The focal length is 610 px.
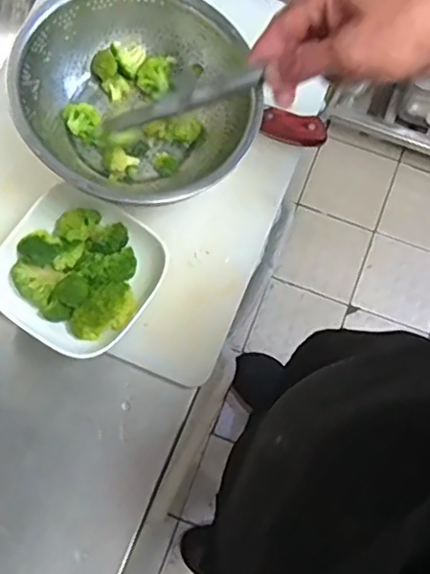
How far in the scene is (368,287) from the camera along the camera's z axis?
1.510 meters

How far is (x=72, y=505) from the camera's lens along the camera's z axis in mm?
590

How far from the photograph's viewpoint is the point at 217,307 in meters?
0.628

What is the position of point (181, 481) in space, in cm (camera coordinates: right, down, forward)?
(-7.8, 43.2, 135.3)

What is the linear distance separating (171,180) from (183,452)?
895mm

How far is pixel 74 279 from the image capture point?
0.570 metres

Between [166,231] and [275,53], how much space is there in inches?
8.91

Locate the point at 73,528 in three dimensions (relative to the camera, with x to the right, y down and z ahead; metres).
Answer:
(-0.139, 0.236, 0.587)

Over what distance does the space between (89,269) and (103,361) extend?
9.8 cm

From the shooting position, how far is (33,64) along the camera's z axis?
573mm

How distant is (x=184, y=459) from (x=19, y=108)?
39.25 inches

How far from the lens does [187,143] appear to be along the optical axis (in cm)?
63.2

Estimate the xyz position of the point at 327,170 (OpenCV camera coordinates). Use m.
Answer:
(0.272, -0.288, 1.553)

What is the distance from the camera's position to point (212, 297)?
63.0cm

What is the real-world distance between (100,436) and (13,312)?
0.149 metres

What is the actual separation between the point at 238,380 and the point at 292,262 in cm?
31.7

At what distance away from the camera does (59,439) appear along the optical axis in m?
0.599

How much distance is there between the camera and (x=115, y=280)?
596 millimetres
